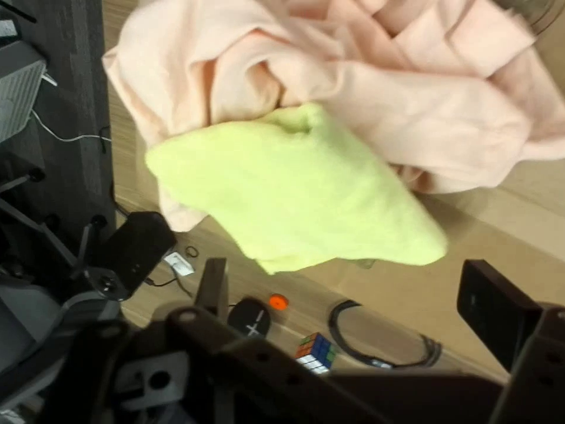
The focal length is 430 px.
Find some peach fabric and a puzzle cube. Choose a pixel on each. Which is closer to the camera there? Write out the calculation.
Peach fabric: at (422, 69), depth ≈ 23.7 cm
Puzzle cube: at (315, 354), depth ≈ 91.3 cm
Compare the depths: 23.7 < 91.3
Answer: peach fabric
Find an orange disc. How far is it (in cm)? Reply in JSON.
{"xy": [278, 302], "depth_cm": 92.2}
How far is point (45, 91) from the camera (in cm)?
200.6
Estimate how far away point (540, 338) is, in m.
0.100
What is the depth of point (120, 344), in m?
0.101
